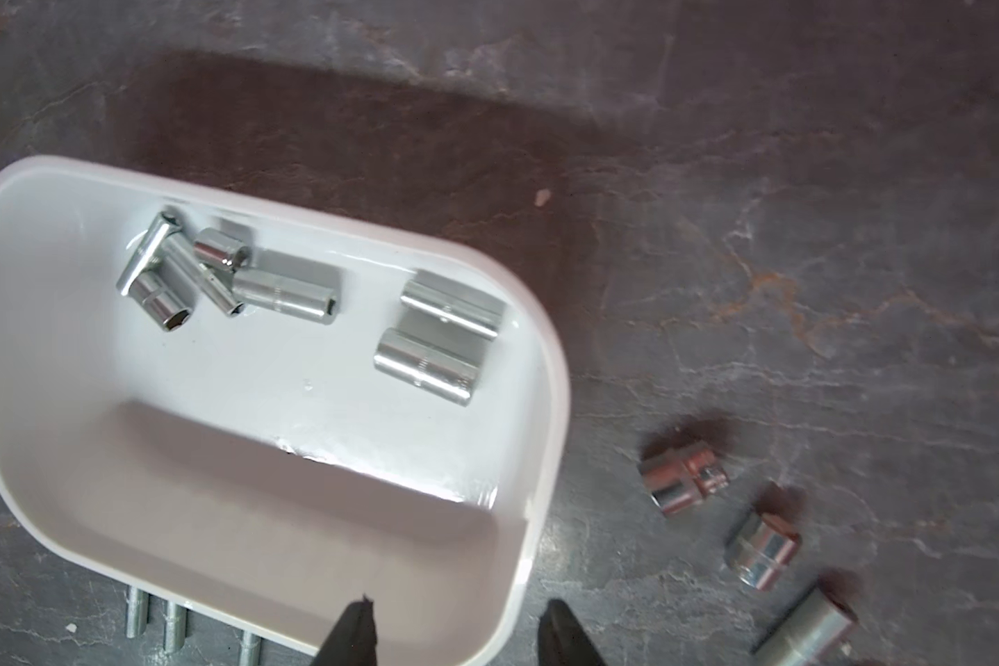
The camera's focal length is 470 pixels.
### how far left or right do the fingers have to go to be in line with the slim chrome socket @ <409, 359>
(Unit: inches)
0.8 inches to the left

### What's the approach-axis offset to the shiny socket @ <423, 298> from the fingertips? (Unit: inches)
5.7 inches

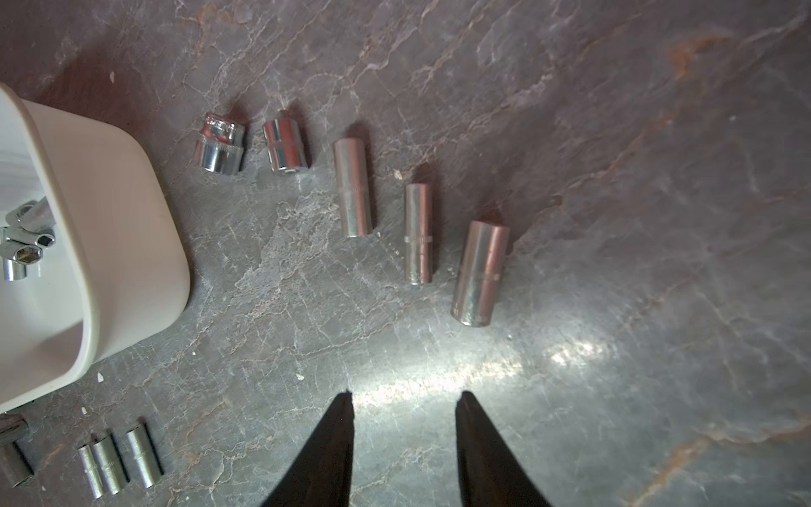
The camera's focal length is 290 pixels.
### how far left or right do the fingers have to go to be in line with the slim chrome socket @ <418, 191>
(Unit: inches)
0.3 inches to the right

### What's the approach-axis offset to the slim chrome socket @ <418, 191> from the fingertips? (Unit: inches)
2.9 inches

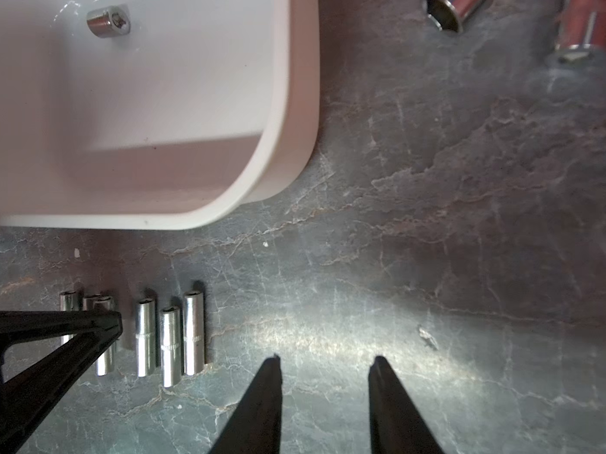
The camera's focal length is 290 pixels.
### how far left or right do the fingers have to go to be in line with the thick long socket @ <194, 298>
(Unit: inches)
3.1 inches to the left

### What's the approach-axis offset to the thick long socket @ <194, 298> from the fingertips? (Unit: inches)
3.0 inches

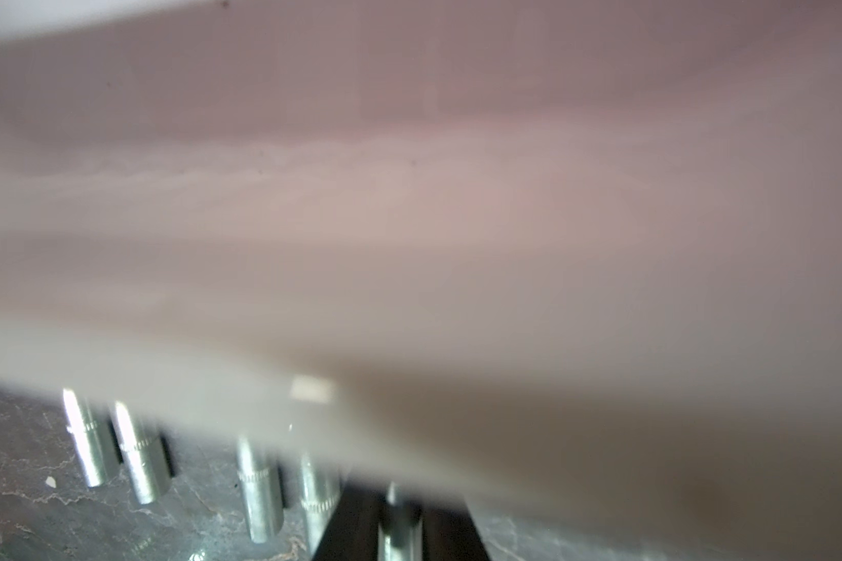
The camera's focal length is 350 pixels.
### how far left or right do the fingers have to go to be in line with the thick long socket @ <140, 442>
(Unit: inches)
3.7 inches to the left

### What's the approach-axis offset to the thick long socket @ <140, 442> from the fingertips? (Unit: inches)
1.0 inches

